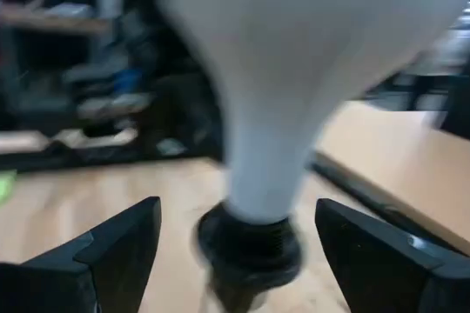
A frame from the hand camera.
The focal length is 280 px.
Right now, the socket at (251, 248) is 18 millimeters from the gripper tips.
